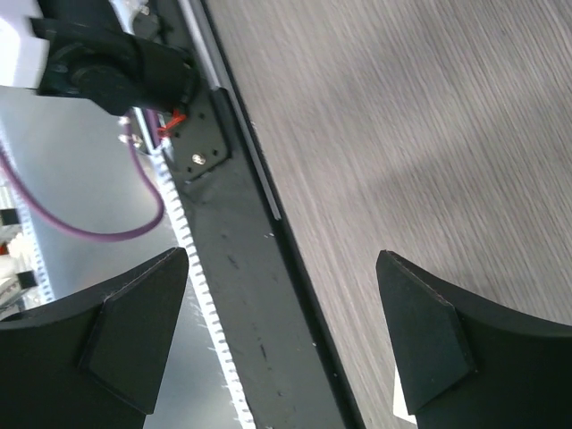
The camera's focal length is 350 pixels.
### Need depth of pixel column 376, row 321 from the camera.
11.2 in

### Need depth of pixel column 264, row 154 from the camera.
12.8 in

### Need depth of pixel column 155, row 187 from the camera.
16.1 in

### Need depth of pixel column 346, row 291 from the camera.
11.6 in

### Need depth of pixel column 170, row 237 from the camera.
15.9 in

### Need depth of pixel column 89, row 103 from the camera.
18.3 in

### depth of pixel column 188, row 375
16.4 in

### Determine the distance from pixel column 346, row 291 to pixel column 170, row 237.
8.6 in

